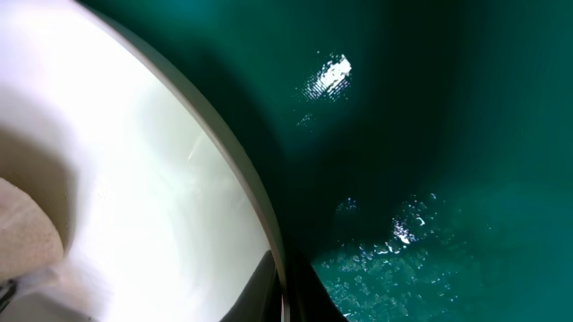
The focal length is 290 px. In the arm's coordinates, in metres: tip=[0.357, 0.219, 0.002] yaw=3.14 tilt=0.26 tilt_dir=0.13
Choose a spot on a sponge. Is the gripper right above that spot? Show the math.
Sponge: pixel (30, 241)
Where the gripper would land: (288, 253)
Offset right in the image ≈ -0.115 m
Offset up in the image ≈ -0.015 m (measured in the arm's xy plane; from this camera angle, the point appears above the landing spot)
Image right, in the arm's axes = (cos(yaw), sin(yaw)) = (cos(3.14), sin(3.14)) = (-1.000, 0.002)
Image up, in the arm's axes = (-sin(yaw), cos(yaw)) = (-0.002, -1.000)
Move = offset right × image right + offset up × image up = -0.115 × (-1.000, 0.002) + (-0.015) × (-0.002, -1.000) = (0.115, 0.015) m
Goal = tip + move = (0.357, 0.219) + (0.115, 0.015) = (0.472, 0.234) m
Length of the move = √(0.115² + 0.015²) = 0.116 m
Lined up (within 0.02 m)? 0.116 ≥ 0.02, so no
